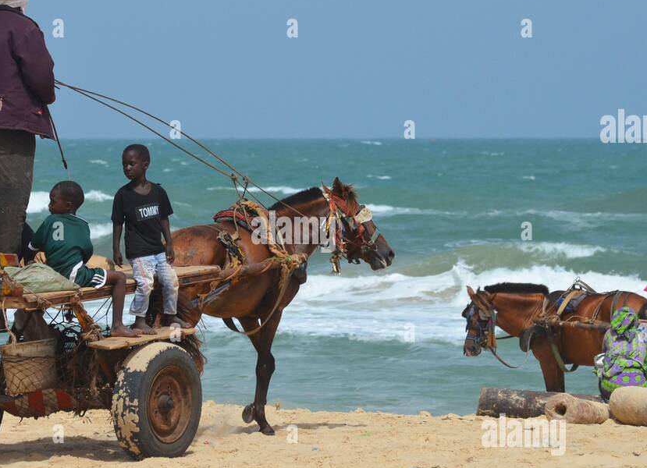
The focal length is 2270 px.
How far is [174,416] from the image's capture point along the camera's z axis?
1675 cm

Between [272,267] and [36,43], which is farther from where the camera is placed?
[272,267]

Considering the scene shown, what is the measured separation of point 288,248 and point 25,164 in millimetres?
5444

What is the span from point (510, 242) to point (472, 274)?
13.7 metres

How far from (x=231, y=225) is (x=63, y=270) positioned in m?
4.12

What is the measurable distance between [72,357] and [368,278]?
3772cm

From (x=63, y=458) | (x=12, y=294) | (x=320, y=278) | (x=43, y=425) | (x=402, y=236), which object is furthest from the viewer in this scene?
(x=402, y=236)

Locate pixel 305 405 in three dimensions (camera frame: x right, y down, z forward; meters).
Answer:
(-0.22, 2.11, 27.99)

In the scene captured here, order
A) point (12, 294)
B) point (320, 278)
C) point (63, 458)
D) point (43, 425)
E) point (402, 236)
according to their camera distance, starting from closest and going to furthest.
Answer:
1. point (12, 294)
2. point (63, 458)
3. point (43, 425)
4. point (320, 278)
5. point (402, 236)

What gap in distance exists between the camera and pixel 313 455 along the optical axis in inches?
697

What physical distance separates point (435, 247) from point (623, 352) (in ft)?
151

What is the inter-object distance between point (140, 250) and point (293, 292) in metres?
4.15

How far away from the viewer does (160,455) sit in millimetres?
16463

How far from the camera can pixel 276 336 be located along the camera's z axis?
3891 centimetres

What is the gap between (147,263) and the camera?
53.7 ft

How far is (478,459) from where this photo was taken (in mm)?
17321

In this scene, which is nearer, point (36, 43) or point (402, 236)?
point (36, 43)

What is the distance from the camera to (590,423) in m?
21.4

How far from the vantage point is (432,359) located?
3406 cm

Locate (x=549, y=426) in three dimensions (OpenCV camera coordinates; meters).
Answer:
(2.03, 1.73, 20.50)

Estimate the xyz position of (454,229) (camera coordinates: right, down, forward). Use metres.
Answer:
(4.47, -0.15, 77.51)

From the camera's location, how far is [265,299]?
19.9 m
